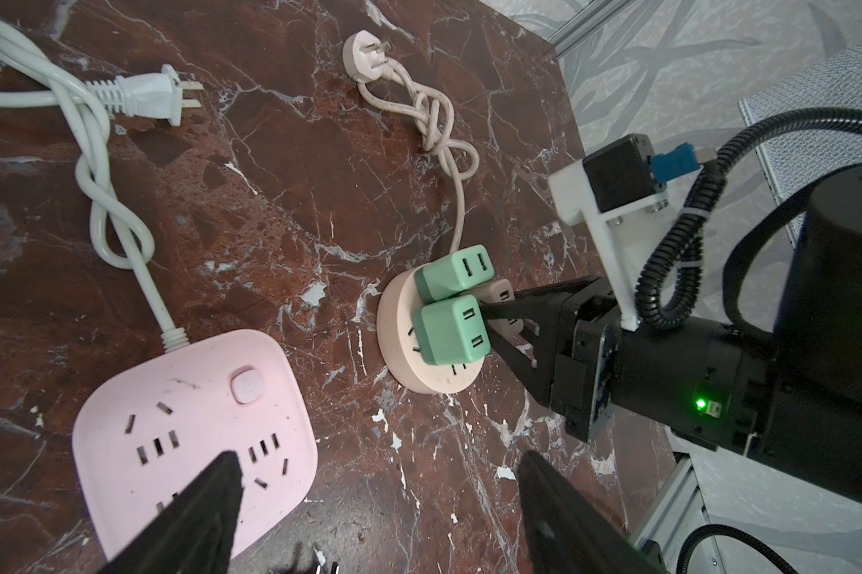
Operator: If the gripper were to line up with the pink square power strip at [193, 422], would it shift left or right? Tell me briefly.
Robot: I'm going with left.
Operator: What's the left-right separation from the fingertips to the beige plug at [495, 293]? Answer in cm. Tell me briefly.
Robot: 8.7 centimetres right, roughly.
Operator: how much further does the gripper need to advance to be level with the beige plug at [495, 293]
Answer in cm. Tell me briefly.
Robot: Roughly 16.2 centimetres.
Operator: What forward advance puts the fingertips level with the pink square power strip at [193, 422]? Answer in cm. Tell me briefly.
Robot: I'd say 6.0 centimetres.
